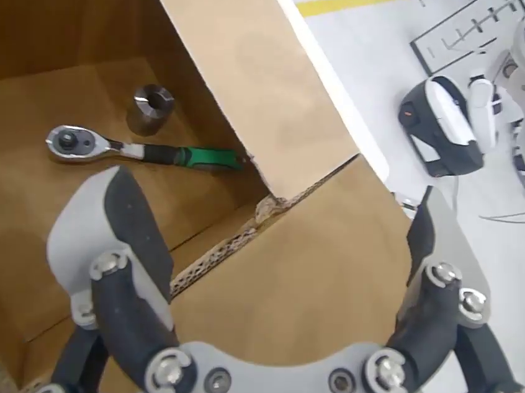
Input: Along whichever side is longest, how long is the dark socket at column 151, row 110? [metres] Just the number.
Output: 0.057
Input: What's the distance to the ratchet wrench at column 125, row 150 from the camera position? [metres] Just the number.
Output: 0.296
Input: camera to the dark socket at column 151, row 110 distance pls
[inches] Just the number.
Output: 11.6
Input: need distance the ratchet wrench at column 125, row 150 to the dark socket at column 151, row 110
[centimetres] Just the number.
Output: 4.8
